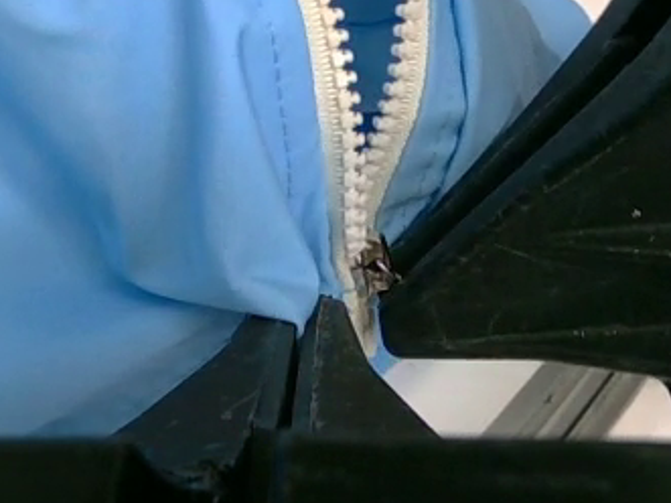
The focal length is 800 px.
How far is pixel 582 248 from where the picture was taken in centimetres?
13.5

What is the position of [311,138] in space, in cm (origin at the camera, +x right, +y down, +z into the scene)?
(-0.4, -1.9, 13.3)

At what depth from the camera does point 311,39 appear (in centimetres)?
13.0

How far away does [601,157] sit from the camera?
0.411ft

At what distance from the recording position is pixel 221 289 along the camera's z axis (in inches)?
4.93

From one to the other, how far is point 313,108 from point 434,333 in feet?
0.15

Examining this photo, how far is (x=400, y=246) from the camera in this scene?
15.3cm

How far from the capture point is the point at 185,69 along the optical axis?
123 millimetres

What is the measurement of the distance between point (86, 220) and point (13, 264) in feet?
0.04

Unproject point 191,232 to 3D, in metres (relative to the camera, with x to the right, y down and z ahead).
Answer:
(-0.023, -0.003, 0.126)

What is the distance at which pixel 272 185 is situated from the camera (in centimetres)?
12.6

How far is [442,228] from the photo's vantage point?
149mm

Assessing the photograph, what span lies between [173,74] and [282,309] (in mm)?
40

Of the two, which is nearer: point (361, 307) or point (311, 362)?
point (311, 362)

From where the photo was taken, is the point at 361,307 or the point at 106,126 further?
the point at 361,307

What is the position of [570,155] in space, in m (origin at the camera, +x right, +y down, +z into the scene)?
(0.038, -0.016, 0.128)

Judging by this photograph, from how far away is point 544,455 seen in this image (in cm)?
3.4

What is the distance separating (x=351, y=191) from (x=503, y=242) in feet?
0.09

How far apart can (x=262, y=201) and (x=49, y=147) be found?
0.115 ft

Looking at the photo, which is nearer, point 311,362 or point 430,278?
point 311,362

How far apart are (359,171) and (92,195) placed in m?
0.05
